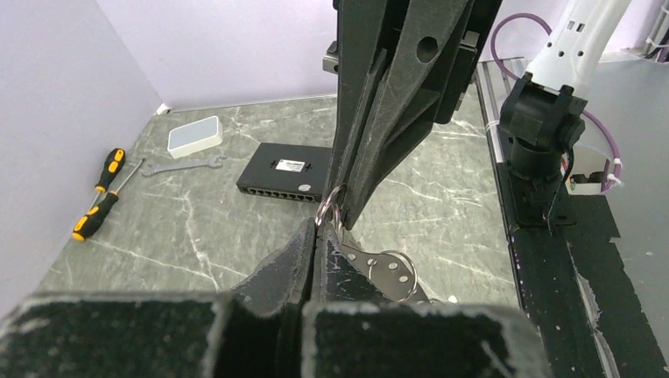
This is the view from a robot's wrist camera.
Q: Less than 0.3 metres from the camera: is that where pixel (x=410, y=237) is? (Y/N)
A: N
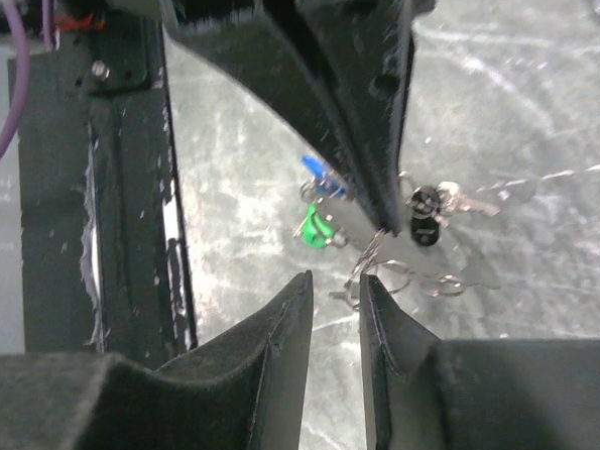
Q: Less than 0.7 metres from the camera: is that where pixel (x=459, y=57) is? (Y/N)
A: Y
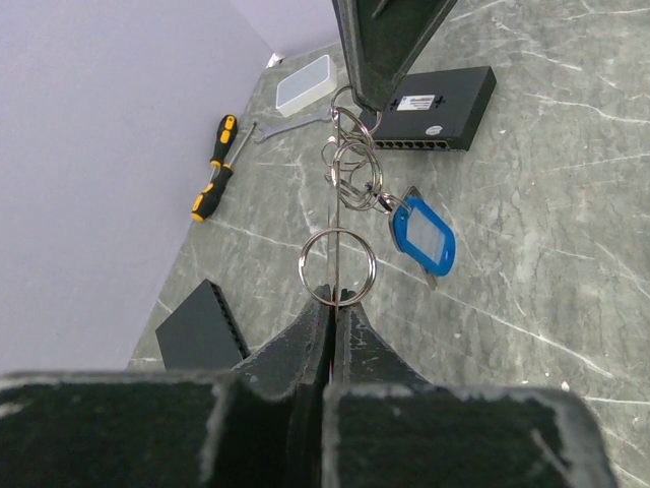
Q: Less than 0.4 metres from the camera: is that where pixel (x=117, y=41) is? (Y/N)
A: N
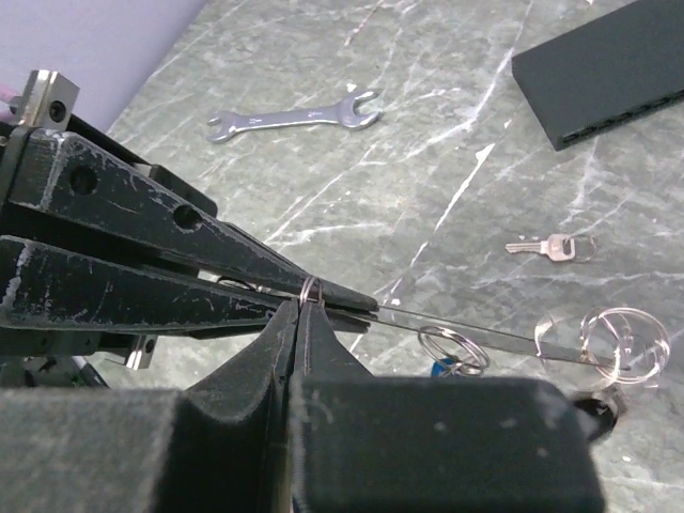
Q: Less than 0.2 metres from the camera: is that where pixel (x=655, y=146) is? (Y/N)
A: N
